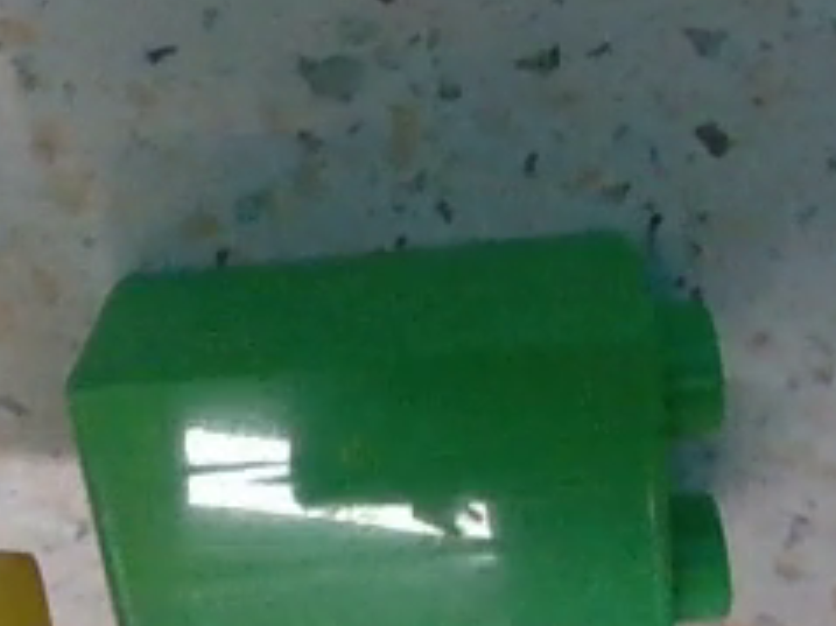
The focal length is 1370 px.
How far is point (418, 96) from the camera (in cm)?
9.7
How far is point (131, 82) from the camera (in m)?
0.10
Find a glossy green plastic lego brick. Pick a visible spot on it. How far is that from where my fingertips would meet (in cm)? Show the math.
Where the fingertips would meet: at (466, 620), depth ≈ 9.3 cm
Glossy green plastic lego brick: at (376, 491), depth ≈ 9.0 cm
Ahead = object depth − fingertip depth = 9.0 − 9.3 = -0.3 cm
Right of the fingertips ≈ -0.6 cm
Down from the fingertips ≈ -1.0 cm
Distance = √(ahead² + right² + down²) = √((-0.3)² + (-0.6)² + (-1.0)²) = 1.2 cm
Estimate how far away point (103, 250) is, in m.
0.10
